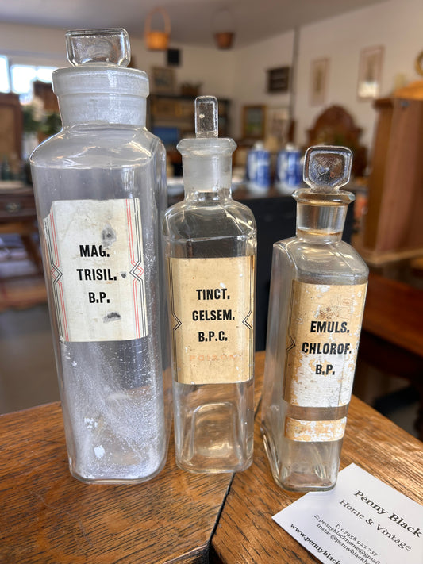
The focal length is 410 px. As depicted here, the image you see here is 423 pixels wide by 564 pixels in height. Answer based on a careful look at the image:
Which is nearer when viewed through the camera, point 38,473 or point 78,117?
point 78,117

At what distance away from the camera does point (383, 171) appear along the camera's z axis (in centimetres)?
147

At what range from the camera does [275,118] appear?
4.84 metres

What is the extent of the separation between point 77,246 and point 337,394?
9.4 inches

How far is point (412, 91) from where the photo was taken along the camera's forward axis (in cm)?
299

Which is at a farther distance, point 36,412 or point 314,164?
point 36,412

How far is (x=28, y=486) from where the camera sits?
14.3 inches

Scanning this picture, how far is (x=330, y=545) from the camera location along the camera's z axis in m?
0.30

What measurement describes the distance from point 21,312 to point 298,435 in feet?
7.19

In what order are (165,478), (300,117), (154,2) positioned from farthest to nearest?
(300,117)
(154,2)
(165,478)

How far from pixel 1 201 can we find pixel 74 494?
1744mm

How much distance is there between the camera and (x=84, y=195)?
304 millimetres

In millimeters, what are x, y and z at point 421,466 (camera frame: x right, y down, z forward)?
(201, 176, 387)

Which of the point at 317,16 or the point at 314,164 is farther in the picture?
the point at 317,16

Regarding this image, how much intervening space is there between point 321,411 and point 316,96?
4451 millimetres

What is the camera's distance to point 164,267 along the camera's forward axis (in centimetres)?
36

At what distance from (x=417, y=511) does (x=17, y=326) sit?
2.08 metres

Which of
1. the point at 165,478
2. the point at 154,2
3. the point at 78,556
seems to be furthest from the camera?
the point at 154,2

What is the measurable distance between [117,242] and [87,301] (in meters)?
0.05

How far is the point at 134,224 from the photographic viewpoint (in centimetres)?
31

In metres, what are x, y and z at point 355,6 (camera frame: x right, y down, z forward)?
(1.26, -2.41, 3.54)

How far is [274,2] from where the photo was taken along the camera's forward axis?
3.47 metres

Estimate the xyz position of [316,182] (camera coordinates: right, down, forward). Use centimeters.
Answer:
(9, -8, 33)
